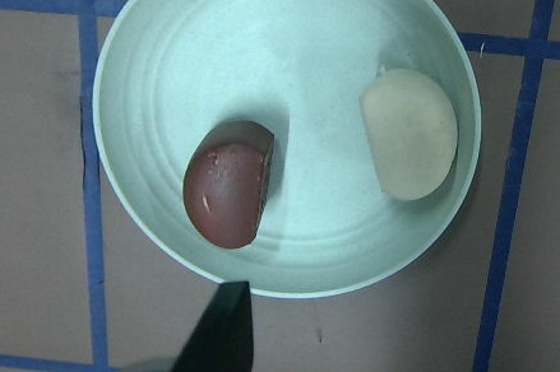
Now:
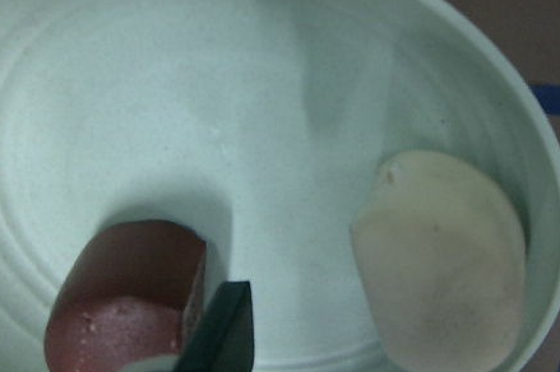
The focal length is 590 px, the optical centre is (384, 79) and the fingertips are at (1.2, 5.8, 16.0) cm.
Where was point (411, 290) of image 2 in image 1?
[391, 128]
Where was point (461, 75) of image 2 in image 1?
[416, 22]
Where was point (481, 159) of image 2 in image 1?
[430, 73]
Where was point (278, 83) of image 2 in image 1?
[319, 34]
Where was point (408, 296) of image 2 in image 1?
[390, 132]
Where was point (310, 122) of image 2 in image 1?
[337, 57]
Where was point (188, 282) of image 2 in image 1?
[266, 146]
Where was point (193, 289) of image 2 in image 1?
[267, 156]
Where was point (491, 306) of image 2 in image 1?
[434, 133]
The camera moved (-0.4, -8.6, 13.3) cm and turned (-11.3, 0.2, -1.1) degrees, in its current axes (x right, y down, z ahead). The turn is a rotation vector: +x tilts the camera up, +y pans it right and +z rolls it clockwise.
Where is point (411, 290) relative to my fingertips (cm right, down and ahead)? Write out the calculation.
In image 1: (391, 128)
Lens distortion: small
With the camera's turn undone = (391, 128) rotated by (11.3, -0.2, 1.1) degrees = (389, 11)
Parallax in y = 11 - 290 = -279 px
Pixels from centre = 11 - 79 = -68 px
Depth = (focal length × move down - pixels from centre × move ahead) / parallax = (590 × (-8.6) - (-68) × 13.3) / (-279) = (-5074 - (-904.4)) / (-279) = -4169.6 / (-279) = 14.9 cm
Right of the camera = (x - centre x) × depth / focal length = (411 - 384) × 14.9 / 590 = 0.7 cm
Down from the camera = (y - centre y) × depth / focal length = (290 - 79) × 14.9 / 590 = 5.3 cm
Offset = (right, down, depth) - fingertips = (0.7, 5.3, 14.9) - (1.2, 5.8, 16.0) = (-0.5, -0.5, -1.1) cm
Would the fingertips close on that exact spot? yes
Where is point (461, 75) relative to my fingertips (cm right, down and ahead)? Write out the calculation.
In image 1: (416, 22)
Lens distortion: small
With the camera's turn undone = (416, 22) rotated by (11.3, -0.2, 1.1) degrees = (417, -99)
Parallax in y = -99 - 75 = -174 px
Pixels from centre = -99 - 79 = -178 px
Depth = (focal length × move down - pixels from centre × move ahead) / parallax = (590 × (-8.6) - (-178) × 13.3) / (-174) = (-5074 - (-2367.4)) / (-174) = -2706.6 / (-174) = 15.6 cm
Right of the camera = (x - centre x) × depth / focal length = (461 - 384) × 15.6 / 590 = 2.0 cm
Down from the camera = (y - centre y) × depth / focal length = (75 - 79) × 15.6 / 590 = -0.1 cm
Offset = (right, down, depth) - fingertips = (2.0, -0.1, 15.6) - (1.2, 5.8, 16.0) = (0.8, -5.9, -0.4) cm
Would the fingertips close on that exact spot? no
